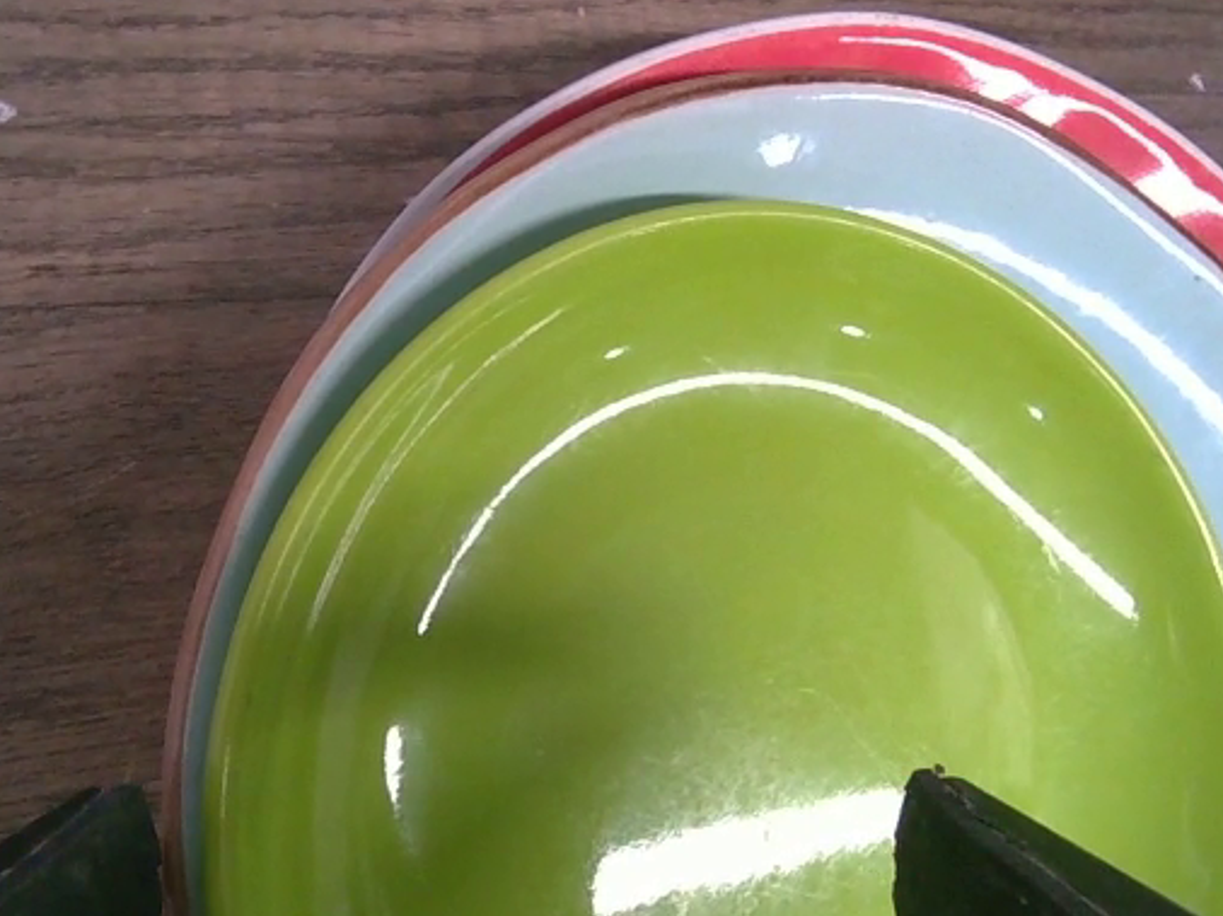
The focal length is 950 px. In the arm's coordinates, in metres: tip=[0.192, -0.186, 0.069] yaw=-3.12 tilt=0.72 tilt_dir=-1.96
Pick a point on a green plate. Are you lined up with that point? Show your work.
Green plate: at (743, 516)
Going straight down, the gripper lands at: (447, 808)
Gap right in the picture ≈ 0.042 m
Gap up in the picture ≈ 0.039 m
Picture right, in the arm's axes = (cos(yaw), sin(yaw)) = (cos(-3.12), sin(-3.12)) = (-1.000, -0.022)
Picture up, in the arm's axes = (-sin(yaw), cos(yaw)) = (0.022, -1.000)
Move = gap right · picture right + gap up · picture up = 0.042 · (-1.000, -0.022) + 0.039 · (0.022, -1.000) = (-0.041, -0.040) m
New position = tip + move = (0.192, -0.186) + (-0.041, -0.040) = (0.151, -0.226) m
Length of the move = √((-0.041)² + (-0.040)²) = 0.057 m
Lined up (within 0.02 m)? 0.057 ≥ 0.02, so no
